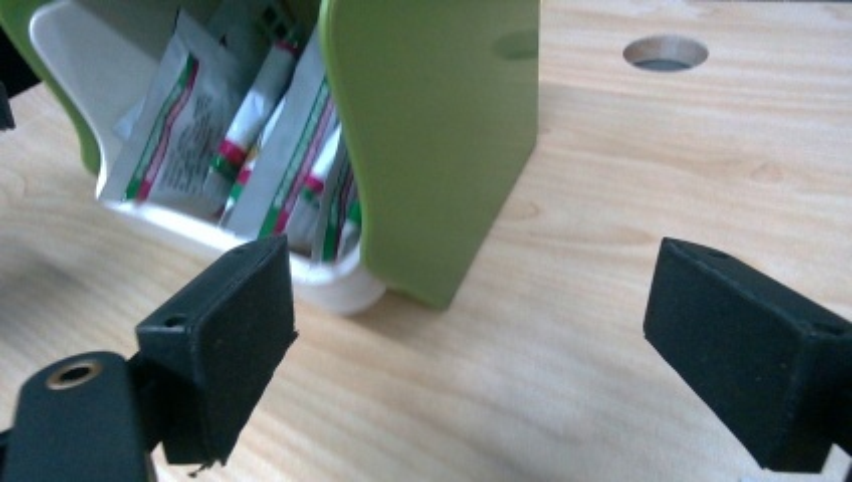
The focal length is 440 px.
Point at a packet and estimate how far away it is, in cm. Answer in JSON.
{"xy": [199, 85], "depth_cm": 17.0}
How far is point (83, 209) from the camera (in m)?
0.28
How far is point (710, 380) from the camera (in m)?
0.08
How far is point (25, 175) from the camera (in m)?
0.32
